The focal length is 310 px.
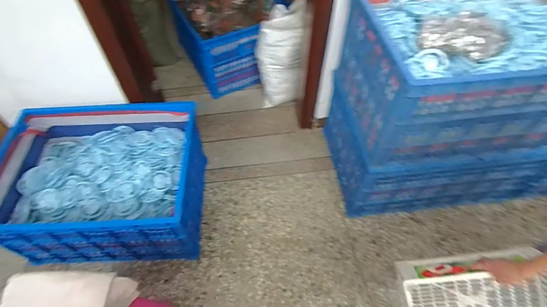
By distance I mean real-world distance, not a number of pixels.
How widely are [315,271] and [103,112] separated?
4.059 ft

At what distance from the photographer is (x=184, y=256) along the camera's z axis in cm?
136.2

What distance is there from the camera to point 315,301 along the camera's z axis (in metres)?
1.241

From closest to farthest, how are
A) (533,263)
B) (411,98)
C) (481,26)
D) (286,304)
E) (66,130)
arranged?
(533,263) < (411,98) < (481,26) < (286,304) < (66,130)

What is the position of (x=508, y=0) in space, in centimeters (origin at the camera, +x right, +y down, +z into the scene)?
(87.7, -57.3, 124.3)

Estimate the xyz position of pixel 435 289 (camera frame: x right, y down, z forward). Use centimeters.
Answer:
(46.1, 39.1, 88.9)

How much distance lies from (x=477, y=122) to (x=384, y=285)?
74.4 cm

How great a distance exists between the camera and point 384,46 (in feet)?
3.289

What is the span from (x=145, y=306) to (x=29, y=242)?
0.525 meters

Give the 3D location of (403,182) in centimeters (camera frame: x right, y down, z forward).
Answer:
(52.4, 12.2, 128.4)

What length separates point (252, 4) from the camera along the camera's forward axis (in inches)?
80.77

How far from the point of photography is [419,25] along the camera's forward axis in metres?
1.143

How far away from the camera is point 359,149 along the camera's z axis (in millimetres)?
1305

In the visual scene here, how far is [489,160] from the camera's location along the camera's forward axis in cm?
122.5

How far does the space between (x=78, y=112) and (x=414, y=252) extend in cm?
168.9

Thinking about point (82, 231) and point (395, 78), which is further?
point (82, 231)

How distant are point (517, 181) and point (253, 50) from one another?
148.0 centimetres

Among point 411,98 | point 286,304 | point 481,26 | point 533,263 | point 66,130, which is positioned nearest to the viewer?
point 533,263

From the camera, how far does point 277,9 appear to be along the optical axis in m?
1.609

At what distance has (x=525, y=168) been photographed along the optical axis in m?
1.300

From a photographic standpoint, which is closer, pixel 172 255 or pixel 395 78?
pixel 395 78

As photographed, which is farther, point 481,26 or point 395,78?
point 481,26

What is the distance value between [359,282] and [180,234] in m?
0.777
